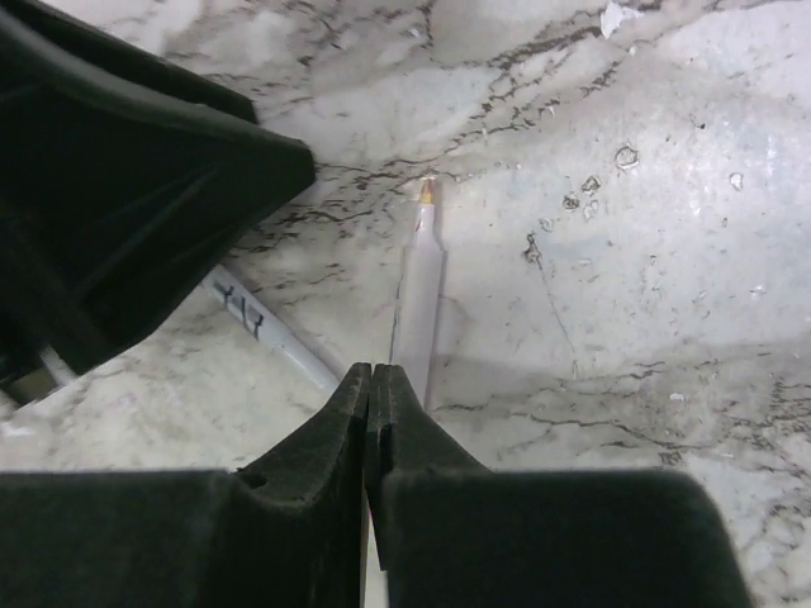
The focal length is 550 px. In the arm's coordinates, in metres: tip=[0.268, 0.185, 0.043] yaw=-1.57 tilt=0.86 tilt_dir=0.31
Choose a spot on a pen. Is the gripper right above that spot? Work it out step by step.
Pen: at (418, 285)
Going straight down, the gripper lands at: (409, 358)
Gap right in the picture ~ 0.004 m
Gap up in the picture ~ 0.024 m
Picture right, in the arm's axes = (cos(yaw), sin(yaw)) = (cos(-1.57), sin(-1.57)) = (0.001, -1.000)
Picture up, in the arm's axes = (-sin(yaw), cos(yaw)) = (1.000, 0.001)
Move = gap right * picture right + gap up * picture up = 0.004 * (0.001, -1.000) + 0.024 * (1.000, 0.001) = (0.024, -0.004) m
Target = tip + move = (0.268, 0.185) + (0.024, -0.004) = (0.292, 0.181) m
Length of the move = sqrt(0.024**2 + (-0.004)**2) = 0.024 m
Lined up (within 0.02 m)? 0.024 >= 0.02, so no
